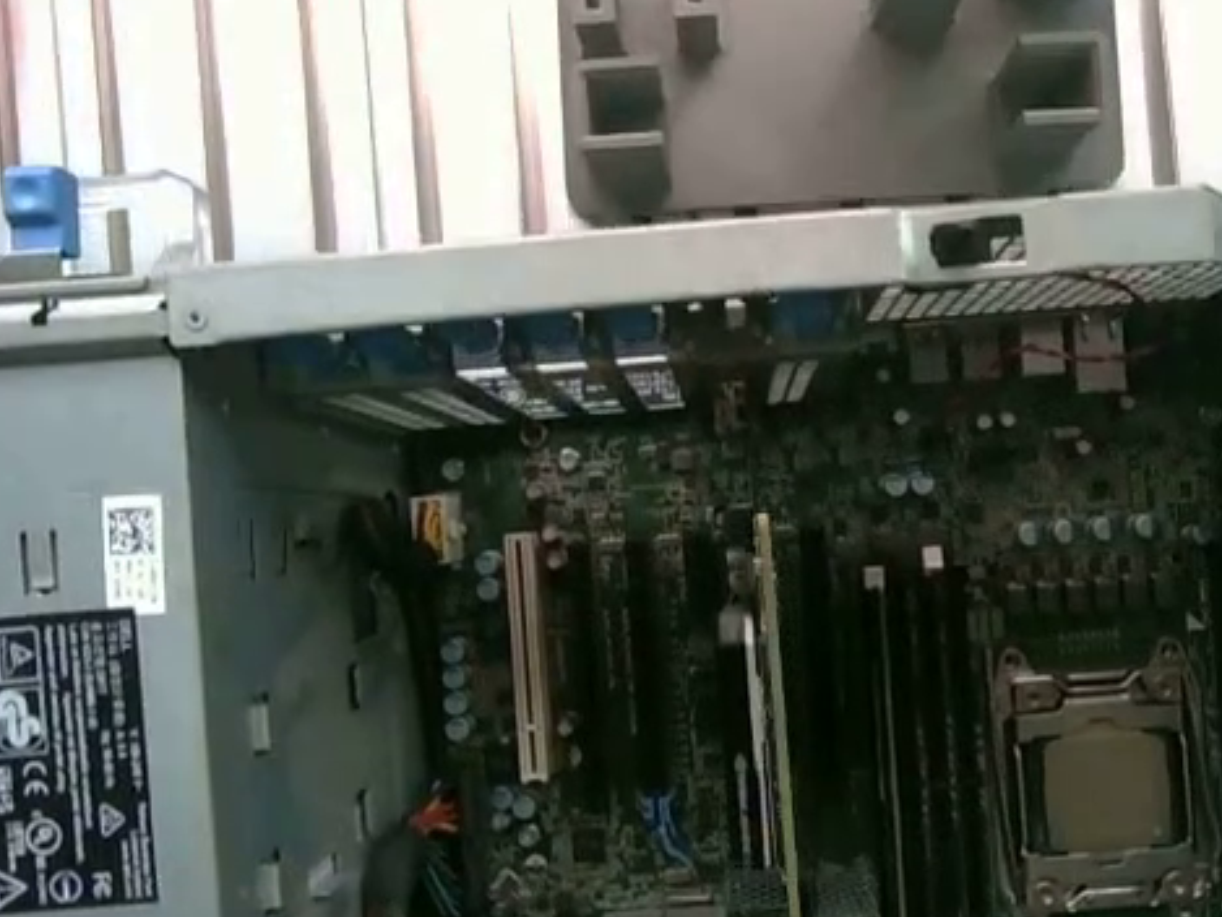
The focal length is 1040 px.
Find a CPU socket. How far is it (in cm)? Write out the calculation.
Location: (1103, 803)
Edges: (1099, 674), (1110, 908)
Size in pixels = sqrt((1110 - 1099)^2 + (908 - 674)^2) = 234 px
Real size: about 8.2 cm
Depth = focal length * real size / size in pixels = 1040 * 8.2 / 234 = 36.4 cm
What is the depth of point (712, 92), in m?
0.382
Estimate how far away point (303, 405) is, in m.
0.277
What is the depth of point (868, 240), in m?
0.217
